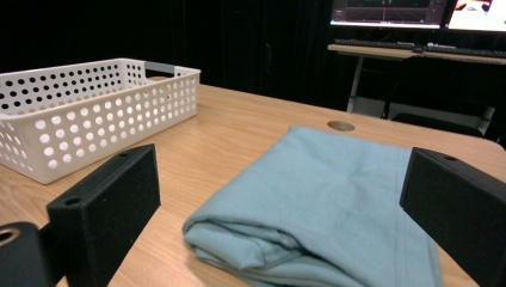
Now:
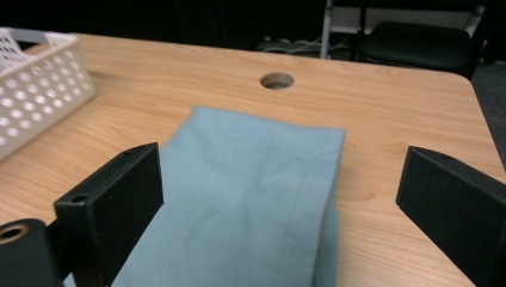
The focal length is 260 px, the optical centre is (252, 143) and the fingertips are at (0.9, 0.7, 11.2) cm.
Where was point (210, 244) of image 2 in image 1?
[333, 199]
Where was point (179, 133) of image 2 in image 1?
[286, 138]
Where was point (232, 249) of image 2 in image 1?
[352, 202]
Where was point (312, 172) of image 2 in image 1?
[400, 166]
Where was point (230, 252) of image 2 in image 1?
[352, 204]
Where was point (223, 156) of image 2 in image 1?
[327, 153]
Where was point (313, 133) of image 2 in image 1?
[394, 147]
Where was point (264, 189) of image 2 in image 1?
[366, 173]
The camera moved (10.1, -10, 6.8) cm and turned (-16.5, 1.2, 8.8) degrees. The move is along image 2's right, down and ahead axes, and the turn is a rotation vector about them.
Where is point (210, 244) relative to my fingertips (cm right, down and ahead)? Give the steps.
In image 1: (333, 199)
Lens distortion: small
With the camera's turn undone = (333, 199) rotated by (16.5, -1.2, -8.8) degrees = (328, 111)
Parallax in y = 111 - 244 = -133 px
Pixels from centre = 111 - 143 = -32 px
Depth = (focal length * move down - pixels from centre * move ahead) / parallax = (260 * (-10) - (-32) * 6.8) / (-133) = (-2600 - (-217.6)) / (-133) = -2382.4 / (-133) = 17.9 cm
Right of the camera = (x - centre x) * depth / focal length = (210 - 252) * 17.9 / 260 = -2.9 cm
Down from the camera = (y - centre y) * depth / focal length = (244 - 143) * 17.9 / 260 = 7.0 cm
Offset = (right, down, depth) - fingertips = (-2.9, 7.0, 17.9) - (0.9, 0.7, 11.2) = (-3.8, 6.3, 6.7) cm
Between the fingers? no
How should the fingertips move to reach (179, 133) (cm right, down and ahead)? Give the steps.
In image 1: (286, 138)
Lens distortion: small
With the camera's turn undone = (286, 138) rotated by (16.5, -1.2, -8.8) degrees = (275, 56)
Parallax in x = 275 - 179 = 96 px
Pixels from centre = 275 - 252 = 23 px
Depth = (focal length * move right - pixels from centre * move ahead) / parallax = (260 * 10.1 - 23 * 6.8) / 96 = (2626 - 156.4) / 96 = 2469.6 / 96 = 25.7 cm
Right of the camera = (x - centre x) * depth / focal length = (179 - 252) * 25.7 / 260 = -7.2 cm
Down from the camera = (y - centre y) * depth / focal length = (133 - 143) * 25.7 / 260 = -1.0 cm
Offset = (right, down, depth) - fingertips = (-7.2, -1.0, 25.7) - (0.9, 0.7, 11.2) = (-8.1, -1.7, 14.5) cm
Between the fingers? no
